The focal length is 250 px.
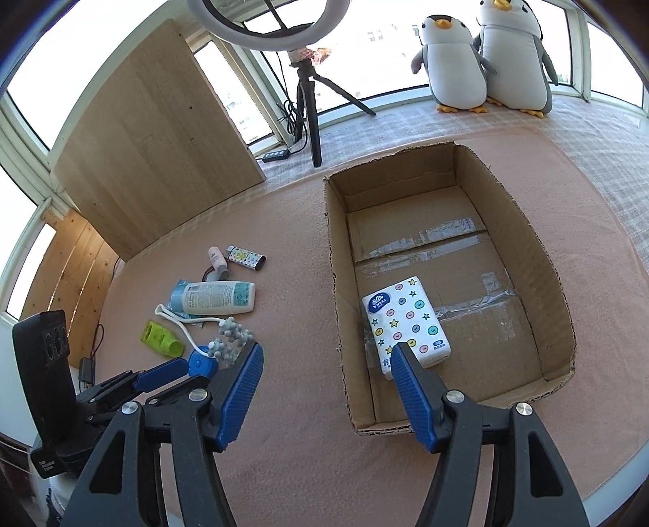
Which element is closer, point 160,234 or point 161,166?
point 161,166

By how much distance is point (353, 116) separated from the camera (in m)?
0.454

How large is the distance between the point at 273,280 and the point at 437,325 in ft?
0.669

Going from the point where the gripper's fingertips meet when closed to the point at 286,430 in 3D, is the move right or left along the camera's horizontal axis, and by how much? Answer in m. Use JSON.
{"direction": "left", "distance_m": 0.040}

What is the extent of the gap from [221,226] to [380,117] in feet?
1.257

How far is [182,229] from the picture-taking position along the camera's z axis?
1.628ft

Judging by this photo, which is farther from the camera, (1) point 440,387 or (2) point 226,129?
(2) point 226,129

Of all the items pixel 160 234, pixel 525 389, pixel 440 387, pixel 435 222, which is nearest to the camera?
pixel 440 387

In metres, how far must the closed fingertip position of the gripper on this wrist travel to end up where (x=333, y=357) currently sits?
0.109

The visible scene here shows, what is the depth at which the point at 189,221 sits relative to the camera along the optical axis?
50.0 centimetres

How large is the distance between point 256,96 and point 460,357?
0.540 meters

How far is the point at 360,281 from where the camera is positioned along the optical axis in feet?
0.839

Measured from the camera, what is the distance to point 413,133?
36.0 centimetres

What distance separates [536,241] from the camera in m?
0.144

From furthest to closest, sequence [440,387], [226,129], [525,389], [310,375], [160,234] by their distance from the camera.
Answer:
[160,234]
[226,129]
[310,375]
[525,389]
[440,387]

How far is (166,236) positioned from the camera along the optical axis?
521 millimetres

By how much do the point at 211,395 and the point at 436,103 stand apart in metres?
0.591

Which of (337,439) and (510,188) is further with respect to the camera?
(510,188)

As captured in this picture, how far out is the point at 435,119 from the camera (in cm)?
36.4

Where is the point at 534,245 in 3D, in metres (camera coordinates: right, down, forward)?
(0.166, -0.029, 0.146)

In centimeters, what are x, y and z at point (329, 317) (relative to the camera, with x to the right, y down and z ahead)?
(0.4, 3.7, 25.5)

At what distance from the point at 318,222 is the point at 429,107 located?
1.198 feet

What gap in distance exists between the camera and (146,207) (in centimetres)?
46.5

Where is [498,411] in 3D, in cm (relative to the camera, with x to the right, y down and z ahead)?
(6.3, 4.7, 6.6)

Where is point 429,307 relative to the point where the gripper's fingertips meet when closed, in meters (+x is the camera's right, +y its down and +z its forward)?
(0.081, -0.016, 0.056)

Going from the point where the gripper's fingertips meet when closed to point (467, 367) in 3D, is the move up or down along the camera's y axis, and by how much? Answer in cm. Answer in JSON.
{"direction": "down", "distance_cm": 3.6}

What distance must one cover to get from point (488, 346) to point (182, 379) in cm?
34.4
